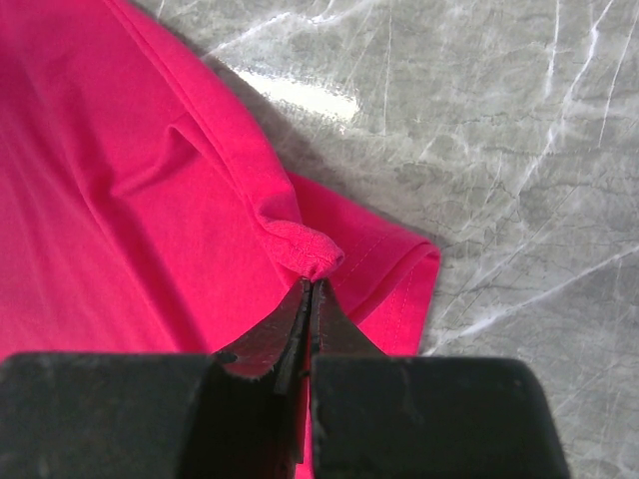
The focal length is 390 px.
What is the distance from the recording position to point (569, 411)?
0.660 ft

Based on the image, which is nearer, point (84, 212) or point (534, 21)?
point (534, 21)

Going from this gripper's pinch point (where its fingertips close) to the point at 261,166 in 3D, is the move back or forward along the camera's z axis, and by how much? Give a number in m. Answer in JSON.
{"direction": "forward", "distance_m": 0.038}

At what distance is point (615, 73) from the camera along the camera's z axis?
0.549 feet

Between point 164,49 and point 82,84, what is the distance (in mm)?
78

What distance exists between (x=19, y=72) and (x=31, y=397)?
31.3 cm

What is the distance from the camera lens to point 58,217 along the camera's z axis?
27.3 centimetres

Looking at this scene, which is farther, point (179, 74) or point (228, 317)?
point (228, 317)

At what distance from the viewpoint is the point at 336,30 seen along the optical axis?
20.0 cm

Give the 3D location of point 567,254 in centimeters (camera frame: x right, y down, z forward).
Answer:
(11.5, 0.8, 18.7)

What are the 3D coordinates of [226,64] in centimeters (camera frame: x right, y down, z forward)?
(-5.8, -9.9, 22.2)

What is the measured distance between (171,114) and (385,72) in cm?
12.7

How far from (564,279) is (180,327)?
226 mm

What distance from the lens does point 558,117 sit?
0.581 ft

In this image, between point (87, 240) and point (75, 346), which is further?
point (75, 346)

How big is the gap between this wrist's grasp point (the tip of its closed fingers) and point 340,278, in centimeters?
3.7

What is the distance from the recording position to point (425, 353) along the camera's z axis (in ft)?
0.717

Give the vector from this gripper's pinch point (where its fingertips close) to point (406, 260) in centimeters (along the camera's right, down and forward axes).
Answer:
(4.3, -0.7, 4.0)

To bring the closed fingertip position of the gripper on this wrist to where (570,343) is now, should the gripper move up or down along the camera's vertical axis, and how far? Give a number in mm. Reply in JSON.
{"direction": "down", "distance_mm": 35}

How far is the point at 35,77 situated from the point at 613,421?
15.44 inches

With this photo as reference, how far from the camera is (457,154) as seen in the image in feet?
0.635

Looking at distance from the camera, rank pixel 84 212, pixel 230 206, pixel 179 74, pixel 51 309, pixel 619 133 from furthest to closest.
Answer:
pixel 51 309 → pixel 84 212 → pixel 230 206 → pixel 179 74 → pixel 619 133

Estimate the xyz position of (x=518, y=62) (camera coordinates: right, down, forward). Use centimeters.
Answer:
(8.7, -8.0, 17.8)

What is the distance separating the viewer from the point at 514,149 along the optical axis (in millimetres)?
185

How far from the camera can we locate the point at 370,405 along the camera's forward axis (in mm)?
31

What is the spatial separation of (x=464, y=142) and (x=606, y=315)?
10.8 centimetres

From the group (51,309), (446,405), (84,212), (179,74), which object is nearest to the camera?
(446,405)
